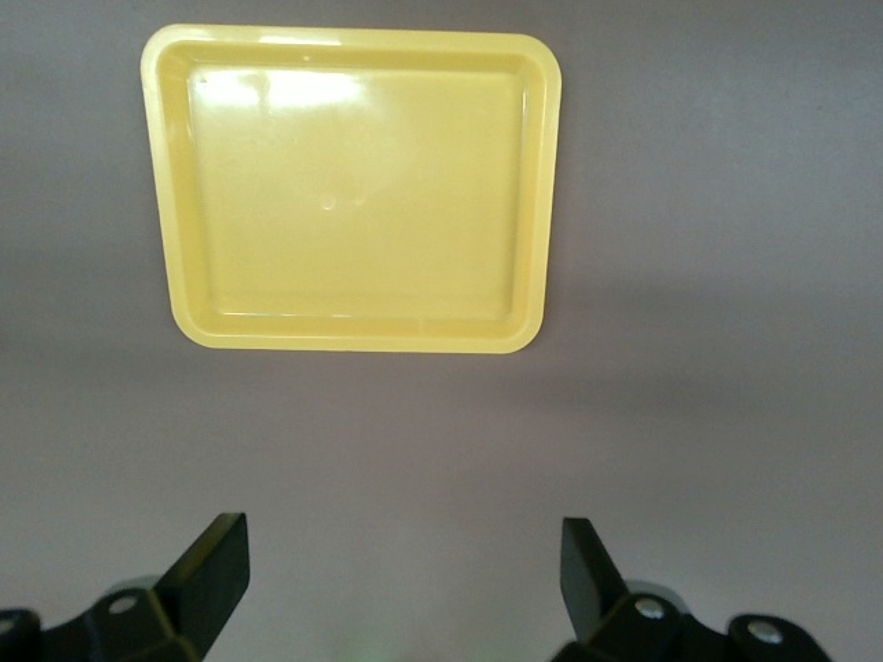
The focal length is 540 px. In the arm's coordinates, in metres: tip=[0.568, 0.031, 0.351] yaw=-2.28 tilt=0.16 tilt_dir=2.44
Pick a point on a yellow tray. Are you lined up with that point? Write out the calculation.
Yellow tray: pixel (359, 193)
Going straight down, the gripper lands at: (428, 295)
Offset right in the image: about -0.060 m
Offset up in the image: about 0.095 m
Image right, in the arm's axes = (cos(yaw), sin(yaw)) = (cos(-2.28), sin(-2.28)) = (-0.651, -0.759)
Image up, in the arm's axes = (-sin(yaw), cos(yaw)) = (0.759, -0.651)
Move = offset right * image right + offset up * image up = -0.060 * (-0.651, -0.759) + 0.095 * (0.759, -0.651) = (0.111, -0.016) m
New position = tip + move = (0.568, 0.031) + (0.111, -0.016) = (0.679, 0.015) m
Distance to move = sqrt(0.111^2 + (-0.016)^2) = 0.112 m
Lined up (within 0.02 m)? 0.112 >= 0.02, so no
